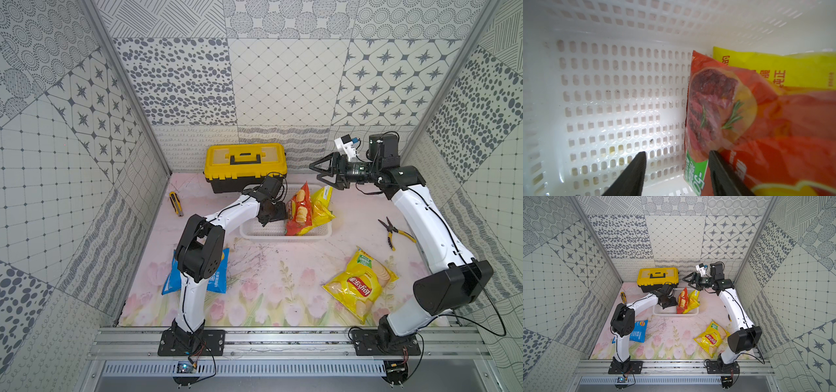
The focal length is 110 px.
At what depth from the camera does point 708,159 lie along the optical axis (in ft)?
0.32

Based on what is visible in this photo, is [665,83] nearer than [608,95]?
No

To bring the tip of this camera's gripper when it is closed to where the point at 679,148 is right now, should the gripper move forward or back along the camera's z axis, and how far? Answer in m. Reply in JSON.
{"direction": "forward", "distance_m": 0.068}

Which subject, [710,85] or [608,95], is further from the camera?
[608,95]

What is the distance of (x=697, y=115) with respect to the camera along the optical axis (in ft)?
0.36

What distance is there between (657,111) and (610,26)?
0.10 metres

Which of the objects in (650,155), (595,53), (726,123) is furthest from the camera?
(650,155)

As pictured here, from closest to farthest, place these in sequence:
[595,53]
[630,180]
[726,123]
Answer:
[630,180]
[726,123]
[595,53]

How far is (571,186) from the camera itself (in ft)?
0.40

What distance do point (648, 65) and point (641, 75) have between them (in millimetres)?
14

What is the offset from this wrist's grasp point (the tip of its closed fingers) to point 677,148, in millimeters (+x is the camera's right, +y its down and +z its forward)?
(-2, 23, 67)

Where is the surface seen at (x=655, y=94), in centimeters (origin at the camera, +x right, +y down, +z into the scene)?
(-2.9, -0.1, 14.2)

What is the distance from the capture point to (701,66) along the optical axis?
4.55 inches

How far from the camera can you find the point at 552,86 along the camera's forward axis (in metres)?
0.11

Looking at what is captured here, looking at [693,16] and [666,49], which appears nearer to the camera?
[693,16]

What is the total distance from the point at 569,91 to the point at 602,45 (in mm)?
56

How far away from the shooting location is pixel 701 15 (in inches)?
4.04

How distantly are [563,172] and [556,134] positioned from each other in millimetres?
41

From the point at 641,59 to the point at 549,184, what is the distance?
6.32 inches

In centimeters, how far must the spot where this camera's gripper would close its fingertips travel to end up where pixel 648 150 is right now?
6.7

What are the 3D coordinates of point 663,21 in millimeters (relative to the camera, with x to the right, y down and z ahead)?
(-14, -68, 108)

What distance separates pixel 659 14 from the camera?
99 mm

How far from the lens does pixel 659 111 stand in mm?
146

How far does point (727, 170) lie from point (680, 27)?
125 mm

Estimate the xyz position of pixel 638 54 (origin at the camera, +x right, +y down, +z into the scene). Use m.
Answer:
(-0.045, -0.045, 0.128)

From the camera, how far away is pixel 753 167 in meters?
0.07

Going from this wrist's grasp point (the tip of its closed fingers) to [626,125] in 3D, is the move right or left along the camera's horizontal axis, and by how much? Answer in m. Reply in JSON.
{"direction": "left", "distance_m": 0.063}
